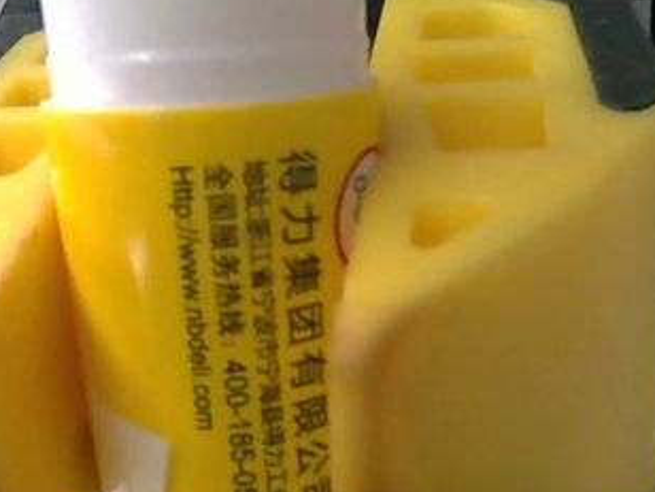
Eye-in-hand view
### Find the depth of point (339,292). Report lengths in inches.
2.4 in or so.

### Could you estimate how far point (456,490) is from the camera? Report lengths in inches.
Estimated at 2.2 in.

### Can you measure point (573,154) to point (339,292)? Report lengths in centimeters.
Approximately 2.0 cm.

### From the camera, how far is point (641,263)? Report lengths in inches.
It's about 2.5 in away.

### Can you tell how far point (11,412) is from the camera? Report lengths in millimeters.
Looks like 56 mm.

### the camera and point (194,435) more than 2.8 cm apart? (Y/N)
Y

